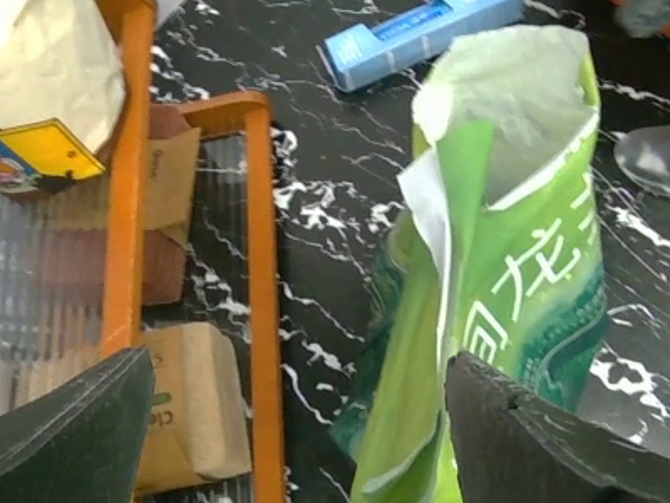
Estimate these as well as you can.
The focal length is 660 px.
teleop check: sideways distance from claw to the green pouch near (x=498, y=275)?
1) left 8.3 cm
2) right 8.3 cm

2

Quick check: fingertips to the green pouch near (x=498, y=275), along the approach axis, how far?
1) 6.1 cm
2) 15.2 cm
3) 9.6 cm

3

